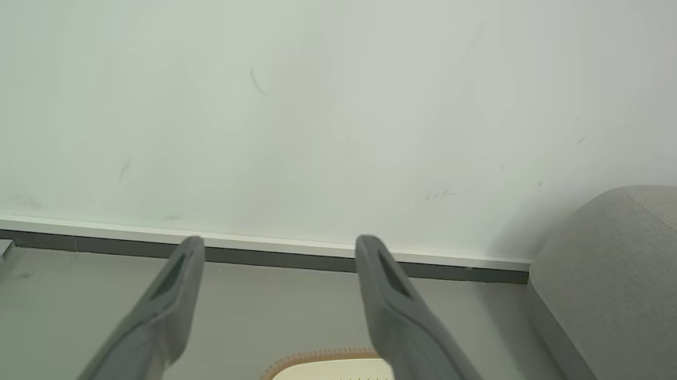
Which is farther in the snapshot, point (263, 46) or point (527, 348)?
point (527, 348)

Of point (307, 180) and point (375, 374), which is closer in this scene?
point (375, 374)

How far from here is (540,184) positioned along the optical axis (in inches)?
30.75

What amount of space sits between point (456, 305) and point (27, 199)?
825 mm

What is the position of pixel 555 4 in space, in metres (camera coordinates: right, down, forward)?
(0.305, -0.264, 0.605)

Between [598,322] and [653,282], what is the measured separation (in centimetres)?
9.6

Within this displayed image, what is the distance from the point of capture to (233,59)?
54.0cm

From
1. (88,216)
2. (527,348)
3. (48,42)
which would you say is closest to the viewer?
(48,42)

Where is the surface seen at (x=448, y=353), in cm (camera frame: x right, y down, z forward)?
(2.1, 3.1, 7.6)

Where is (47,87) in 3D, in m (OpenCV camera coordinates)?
(-0.419, -0.151, 0.497)

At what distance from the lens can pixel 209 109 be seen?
1.865ft

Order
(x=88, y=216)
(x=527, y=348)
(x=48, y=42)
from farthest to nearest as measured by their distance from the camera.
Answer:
(x=527, y=348)
(x=88, y=216)
(x=48, y=42)

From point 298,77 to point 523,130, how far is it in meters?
0.40

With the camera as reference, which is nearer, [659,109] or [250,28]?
[250,28]

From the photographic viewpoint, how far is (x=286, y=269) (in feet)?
2.50

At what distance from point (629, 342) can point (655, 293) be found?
0.247 ft

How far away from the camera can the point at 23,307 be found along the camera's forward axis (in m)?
0.52

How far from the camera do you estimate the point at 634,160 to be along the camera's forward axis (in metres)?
0.80

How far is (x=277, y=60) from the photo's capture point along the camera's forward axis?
556mm

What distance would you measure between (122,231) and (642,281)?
0.80m

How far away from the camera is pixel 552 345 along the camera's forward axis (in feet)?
2.31

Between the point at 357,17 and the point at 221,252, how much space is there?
1.537 feet

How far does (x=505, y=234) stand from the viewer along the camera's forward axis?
0.83 meters
